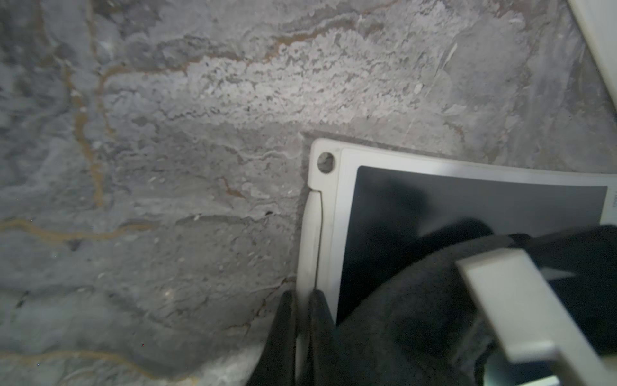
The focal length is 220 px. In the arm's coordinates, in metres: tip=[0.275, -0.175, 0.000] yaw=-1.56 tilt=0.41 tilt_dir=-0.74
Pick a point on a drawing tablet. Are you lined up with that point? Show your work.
Drawing tablet: at (467, 204)
Going straight down, the gripper lands at: (305, 307)
Offset right in the image ≈ 0.081 m
Offset up in the image ≈ 0.038 m
Image right, in the arm's axes = (cos(yaw), sin(yaw)) = (cos(-1.56), sin(-1.56)) = (0.011, -1.000)
Image up, in the arm's axes = (-sin(yaw), cos(yaw)) = (1.000, 0.011)
Move = offset right × image right + offset up × image up = 0.081 × (0.011, -1.000) + 0.038 × (1.000, 0.011) = (0.039, -0.081) m
Target = tip + move = (0.275, -0.175) + (0.039, -0.081) = (0.314, -0.256) m
Length of the move = √(0.039² + (-0.081)²) = 0.090 m
Lined up (within 0.02 m)? 0.090 ≥ 0.02, so no
